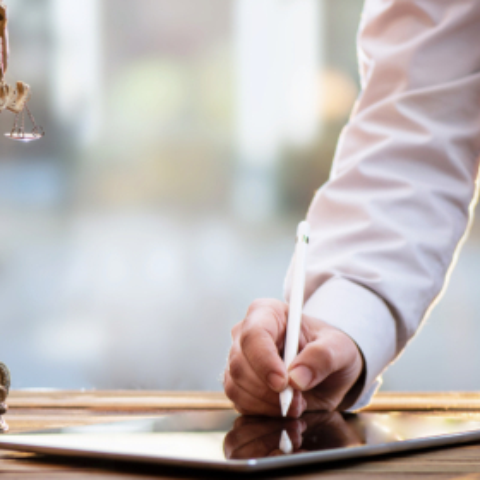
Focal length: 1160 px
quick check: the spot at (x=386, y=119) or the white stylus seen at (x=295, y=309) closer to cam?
the white stylus seen at (x=295, y=309)

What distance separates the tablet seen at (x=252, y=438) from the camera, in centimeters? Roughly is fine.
74 cm

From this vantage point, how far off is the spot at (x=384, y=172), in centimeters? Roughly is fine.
109 cm

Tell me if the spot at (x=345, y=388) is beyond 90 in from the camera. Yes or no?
no

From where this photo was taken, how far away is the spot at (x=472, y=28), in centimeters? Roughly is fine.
114 cm

